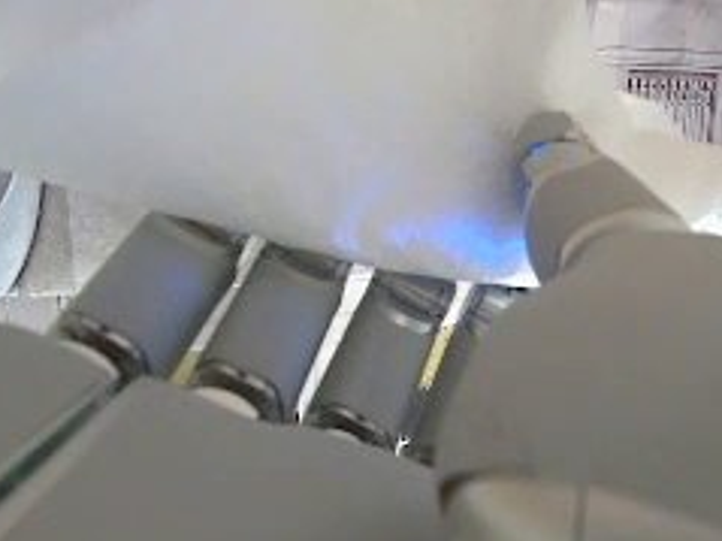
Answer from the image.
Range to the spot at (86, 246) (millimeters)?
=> Roughly 701 millimeters.
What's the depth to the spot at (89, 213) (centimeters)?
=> I'd say 69.3 centimeters.
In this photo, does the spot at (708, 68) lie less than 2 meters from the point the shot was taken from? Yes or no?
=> Yes.
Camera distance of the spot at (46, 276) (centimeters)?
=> It's roughly 69.8 centimeters from the lens.
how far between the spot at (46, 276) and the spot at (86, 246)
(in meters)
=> I'd say 0.044 meters.
